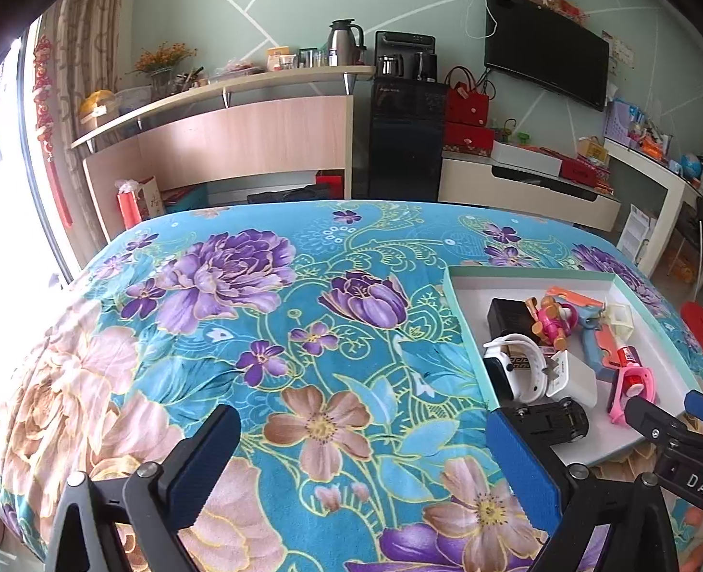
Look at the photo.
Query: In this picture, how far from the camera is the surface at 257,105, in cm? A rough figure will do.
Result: 121 centimeters
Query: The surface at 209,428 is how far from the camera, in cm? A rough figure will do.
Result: 8 centimeters
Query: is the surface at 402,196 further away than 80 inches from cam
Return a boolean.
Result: false
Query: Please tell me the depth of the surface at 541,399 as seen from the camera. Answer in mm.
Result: 197 millimeters
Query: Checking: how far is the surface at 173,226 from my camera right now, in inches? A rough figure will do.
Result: 18 inches
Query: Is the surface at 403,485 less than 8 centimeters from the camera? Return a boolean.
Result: false
